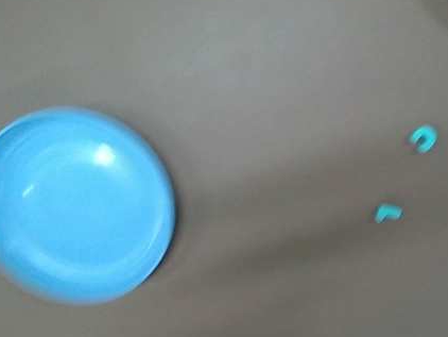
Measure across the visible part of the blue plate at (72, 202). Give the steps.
True size ≈ 19.7 cm
Opposite edges: (0, 133), (145, 278)
Size in the image = sqrt((145 - 0)^2 + (278 - 133)^2) = 205 px
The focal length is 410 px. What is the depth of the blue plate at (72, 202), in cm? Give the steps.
Depth = focal length * true size / size in the image = 410 * 19.7 / 205 = 39.4 cm
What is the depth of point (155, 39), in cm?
39.9
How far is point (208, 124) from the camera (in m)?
0.423
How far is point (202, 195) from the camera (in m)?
0.442
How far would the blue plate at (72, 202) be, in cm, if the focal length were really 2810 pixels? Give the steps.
Depth = focal length * true size / size in the image = 2810 * 19.7 / 205 = 270.0 cm
